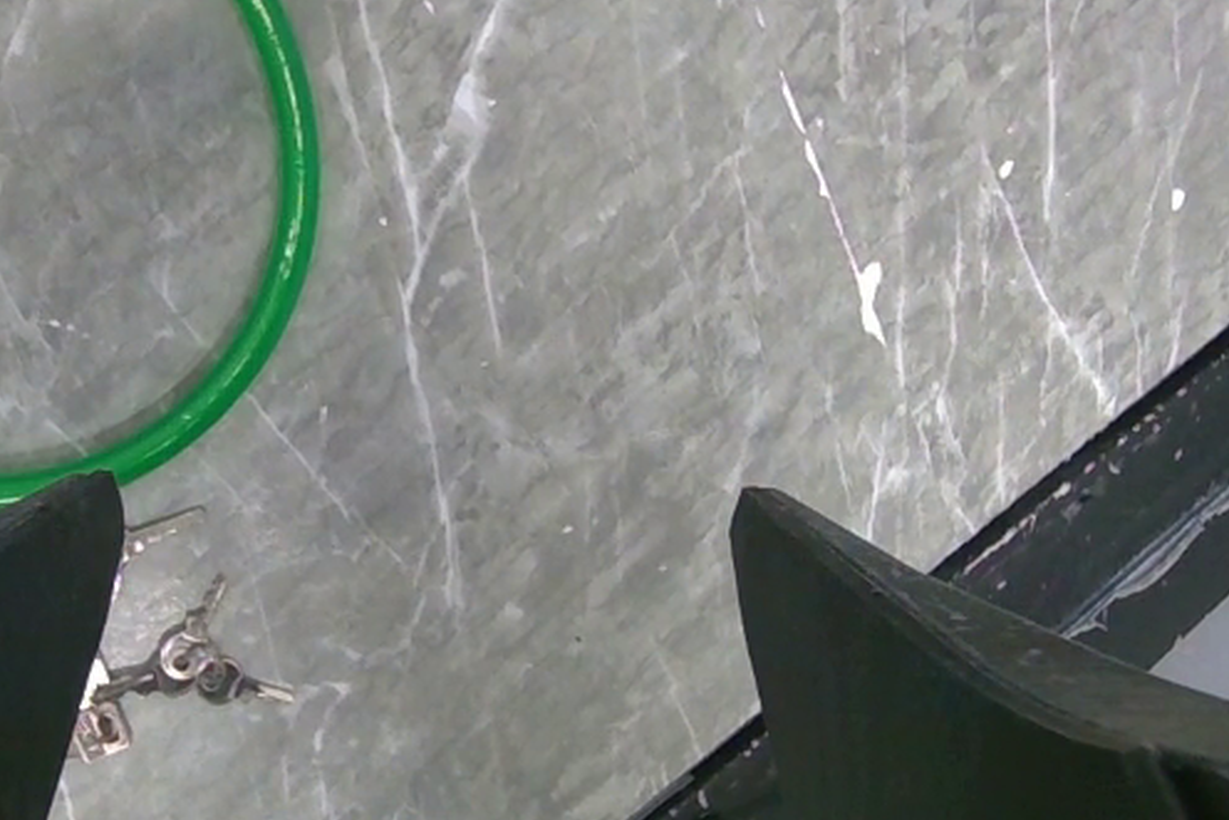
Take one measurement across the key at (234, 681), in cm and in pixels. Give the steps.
True size ≈ 2.5 cm
Edges: (196, 681), (276, 681)
Apparent size = 276 - 196 = 80 px
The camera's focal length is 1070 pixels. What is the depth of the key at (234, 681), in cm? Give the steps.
Depth = focal length × true size / apparent size = 1070 × 2.5 / 80 = 33.4 cm
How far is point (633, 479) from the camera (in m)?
0.384
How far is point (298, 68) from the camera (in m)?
0.308
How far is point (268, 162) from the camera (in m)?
0.318
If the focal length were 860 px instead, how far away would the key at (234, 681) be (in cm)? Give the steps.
Depth = focal length × true size / apparent size = 860 × 2.5 / 80 = 26.9 cm
